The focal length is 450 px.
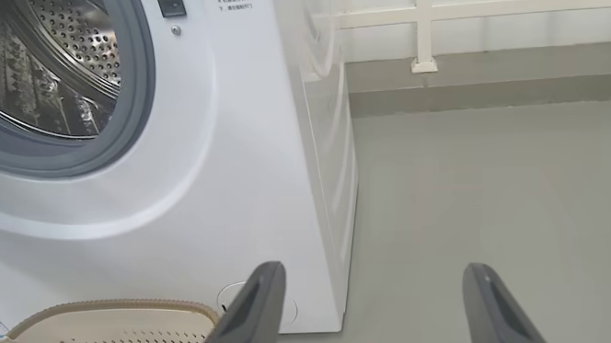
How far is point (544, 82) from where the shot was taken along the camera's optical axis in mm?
1148

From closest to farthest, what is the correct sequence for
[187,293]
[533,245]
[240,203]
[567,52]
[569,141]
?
[240,203]
[187,293]
[533,245]
[569,141]
[567,52]

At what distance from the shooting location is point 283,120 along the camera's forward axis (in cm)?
46.8

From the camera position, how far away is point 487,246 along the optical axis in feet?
2.470

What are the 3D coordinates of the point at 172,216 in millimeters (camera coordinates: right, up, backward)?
(-154, -54, -550)

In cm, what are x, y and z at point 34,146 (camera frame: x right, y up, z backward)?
(-31.6, 2.6, -58.1)

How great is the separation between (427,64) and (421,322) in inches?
33.73

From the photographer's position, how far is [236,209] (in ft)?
1.742

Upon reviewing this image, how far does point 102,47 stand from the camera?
787 mm

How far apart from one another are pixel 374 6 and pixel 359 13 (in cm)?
5.8

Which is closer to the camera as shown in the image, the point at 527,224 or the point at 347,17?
the point at 527,224

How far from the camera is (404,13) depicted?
1268 millimetres

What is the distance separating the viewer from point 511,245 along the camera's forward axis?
745mm

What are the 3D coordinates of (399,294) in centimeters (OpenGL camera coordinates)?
(14.7, -19.5, -69.9)

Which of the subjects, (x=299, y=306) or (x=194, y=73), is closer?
(x=194, y=73)

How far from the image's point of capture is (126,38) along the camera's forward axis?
468mm

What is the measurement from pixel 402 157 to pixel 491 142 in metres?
0.215

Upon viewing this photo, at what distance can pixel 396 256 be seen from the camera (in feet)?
2.545

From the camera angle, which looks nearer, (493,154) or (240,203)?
(240,203)

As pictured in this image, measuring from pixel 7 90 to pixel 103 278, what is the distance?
0.905 ft

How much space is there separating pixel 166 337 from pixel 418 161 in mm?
662

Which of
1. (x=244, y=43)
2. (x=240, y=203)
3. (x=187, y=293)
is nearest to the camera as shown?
(x=244, y=43)

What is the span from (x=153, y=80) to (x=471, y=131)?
836 mm
